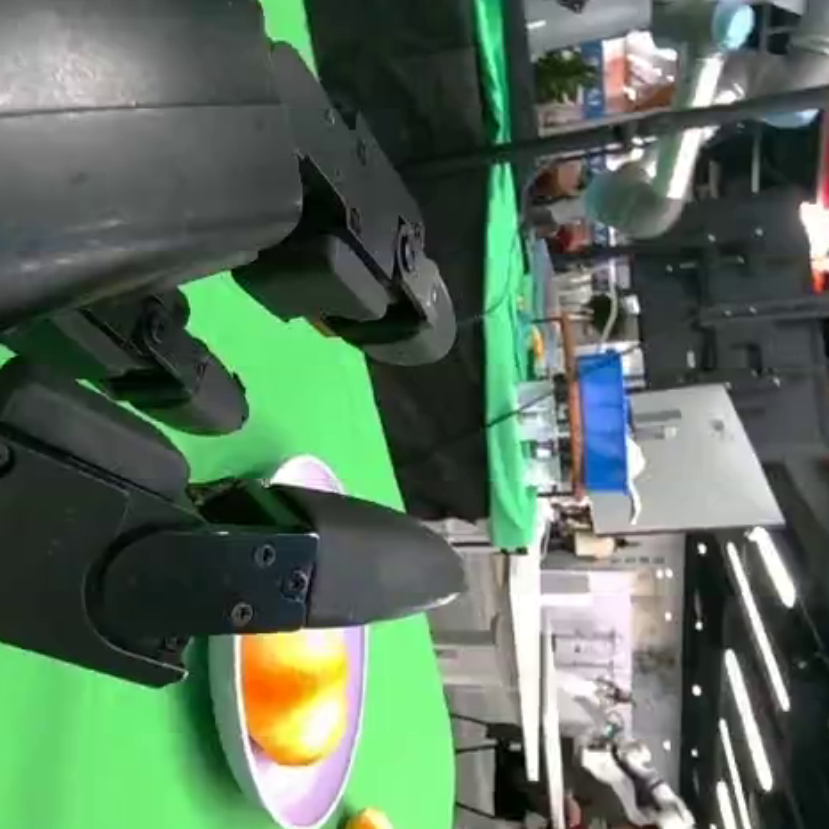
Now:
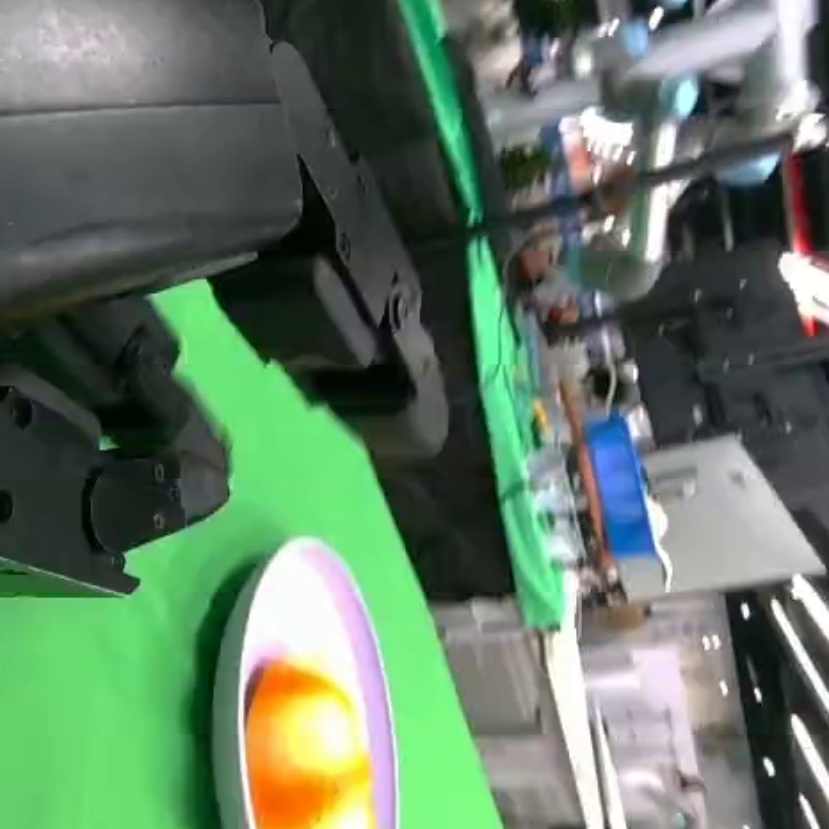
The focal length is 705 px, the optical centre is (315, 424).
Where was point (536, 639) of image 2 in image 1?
[502, 558]
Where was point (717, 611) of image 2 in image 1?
[676, 547]
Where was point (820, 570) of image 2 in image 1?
[780, 521]
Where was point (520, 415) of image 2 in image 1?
[518, 342]
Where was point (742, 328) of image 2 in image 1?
[750, 277]
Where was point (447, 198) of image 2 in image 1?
[477, 113]
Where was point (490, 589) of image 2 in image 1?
[465, 508]
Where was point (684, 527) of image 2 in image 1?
[658, 468]
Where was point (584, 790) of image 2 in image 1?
[525, 696]
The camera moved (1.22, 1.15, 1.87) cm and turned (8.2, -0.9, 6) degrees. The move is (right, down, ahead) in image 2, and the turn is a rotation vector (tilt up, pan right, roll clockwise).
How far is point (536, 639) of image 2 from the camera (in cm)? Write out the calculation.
Match in image 1: (502, 558)
Lens distortion: small
Corrected for the turn = (502, 558) rotated by (-8.2, 0.9, -6) degrees = (540, 645)
Disparity in y = 645 − 639 = 6 px, too small to triangulate
Estimated depth ≈ 123.2 cm
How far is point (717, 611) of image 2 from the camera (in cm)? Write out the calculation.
Match in image 1: (676, 547)
Lens distortion: small
Corrected for the turn = (676, 547) rotated by (-8.2, 0.9, -6) degrees = (719, 614)
Disparity in y = 614 − 611 = 3 px, too small to triangulate
Estimated depth ≈ 578.4 cm
